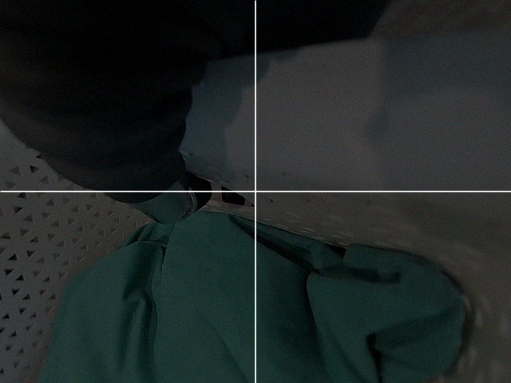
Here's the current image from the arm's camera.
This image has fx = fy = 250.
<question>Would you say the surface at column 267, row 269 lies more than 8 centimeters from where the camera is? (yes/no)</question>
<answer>Yes</answer>
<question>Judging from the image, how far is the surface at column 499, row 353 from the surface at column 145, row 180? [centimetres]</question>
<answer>I get 12.6 centimeters.</answer>
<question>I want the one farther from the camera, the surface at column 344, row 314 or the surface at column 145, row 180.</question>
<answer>Looks like the surface at column 344, row 314.</answer>
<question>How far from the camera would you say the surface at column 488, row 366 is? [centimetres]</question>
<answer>Roughly 8.5 centimeters from the viewpoint.</answer>
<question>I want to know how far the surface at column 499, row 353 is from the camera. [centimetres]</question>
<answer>8.1 centimeters.</answer>
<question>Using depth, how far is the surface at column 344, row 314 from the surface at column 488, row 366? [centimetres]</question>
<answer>The distance is about 4.9 centimeters.</answer>
